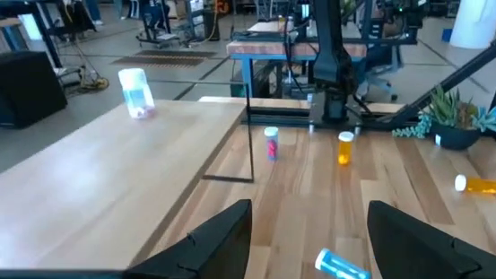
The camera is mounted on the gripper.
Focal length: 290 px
From the viewpoint of this photo, the light blue bottle at (x=332, y=264) is 35 centimeters away.
In the plane at right angles to the fingers, the tool must move to align with the light blue bottle at (x=332, y=264) by 4 centimeters right and 18 centimeters down.
